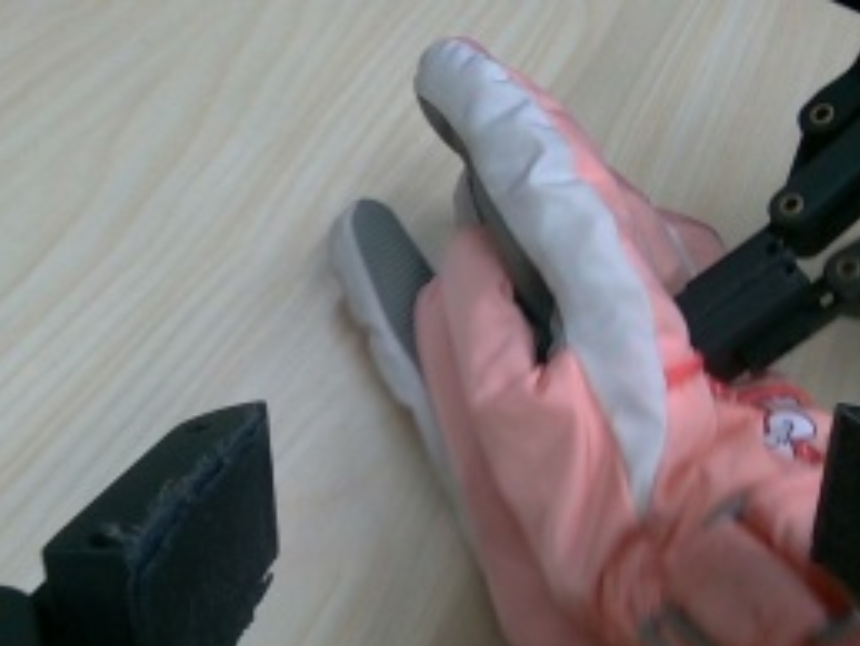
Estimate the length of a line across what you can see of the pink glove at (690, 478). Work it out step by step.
True span ≈ 8.6 cm
Edges: (501, 622), (801, 394)
Span in pixels = √((801 − 501)² + (622 − 394)²) = 377 px
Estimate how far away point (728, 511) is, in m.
0.135
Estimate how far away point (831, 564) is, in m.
0.092
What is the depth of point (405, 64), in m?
0.274
